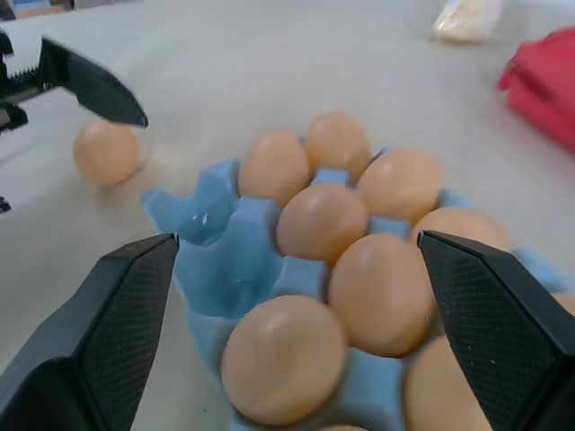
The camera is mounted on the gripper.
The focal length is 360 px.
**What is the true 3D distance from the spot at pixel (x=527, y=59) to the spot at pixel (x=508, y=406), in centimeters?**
~32.5 centimeters

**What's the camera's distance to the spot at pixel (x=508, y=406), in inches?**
~2.5 inches

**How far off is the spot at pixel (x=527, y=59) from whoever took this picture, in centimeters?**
~29.3 centimeters

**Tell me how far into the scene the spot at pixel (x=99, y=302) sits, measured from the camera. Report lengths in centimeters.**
~6.2 centimeters

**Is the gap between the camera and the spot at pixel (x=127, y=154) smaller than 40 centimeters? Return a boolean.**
True

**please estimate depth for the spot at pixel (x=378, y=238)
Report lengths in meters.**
~0.150 meters

